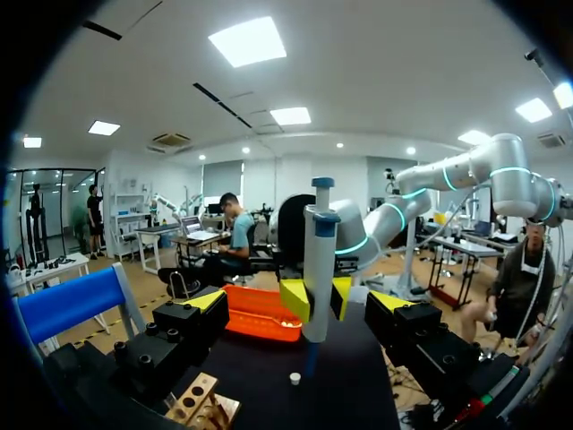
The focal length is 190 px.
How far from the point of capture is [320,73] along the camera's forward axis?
5.381ft

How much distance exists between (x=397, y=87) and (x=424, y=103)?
600mm

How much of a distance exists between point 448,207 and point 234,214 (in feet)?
17.612

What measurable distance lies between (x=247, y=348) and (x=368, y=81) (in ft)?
8.566

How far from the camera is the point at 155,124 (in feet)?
7.558

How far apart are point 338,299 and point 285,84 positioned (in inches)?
99.51

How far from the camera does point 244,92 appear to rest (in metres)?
2.032

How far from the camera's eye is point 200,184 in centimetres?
597.3

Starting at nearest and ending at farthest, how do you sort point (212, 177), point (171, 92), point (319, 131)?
point (171, 92)
point (319, 131)
point (212, 177)

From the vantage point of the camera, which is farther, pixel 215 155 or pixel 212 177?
pixel 212 177

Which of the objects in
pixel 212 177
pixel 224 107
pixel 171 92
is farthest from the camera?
pixel 212 177

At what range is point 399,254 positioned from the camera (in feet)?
12.967

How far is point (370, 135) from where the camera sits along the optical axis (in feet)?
10.881

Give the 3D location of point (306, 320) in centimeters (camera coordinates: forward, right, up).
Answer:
(13.5, 0.8, -7.5)

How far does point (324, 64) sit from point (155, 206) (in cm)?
290.3

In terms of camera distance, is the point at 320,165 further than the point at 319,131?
Yes

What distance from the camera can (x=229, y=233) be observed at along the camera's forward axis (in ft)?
7.802

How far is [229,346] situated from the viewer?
414 mm

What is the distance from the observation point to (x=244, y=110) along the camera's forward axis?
8.416 feet

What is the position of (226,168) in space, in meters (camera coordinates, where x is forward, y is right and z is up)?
(5.627, -2.203, 1.765)

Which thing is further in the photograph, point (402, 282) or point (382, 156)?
point (382, 156)

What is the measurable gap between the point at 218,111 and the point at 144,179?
2.979 metres

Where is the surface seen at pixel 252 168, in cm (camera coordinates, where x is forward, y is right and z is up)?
(549.6, -130.0, 167.2)
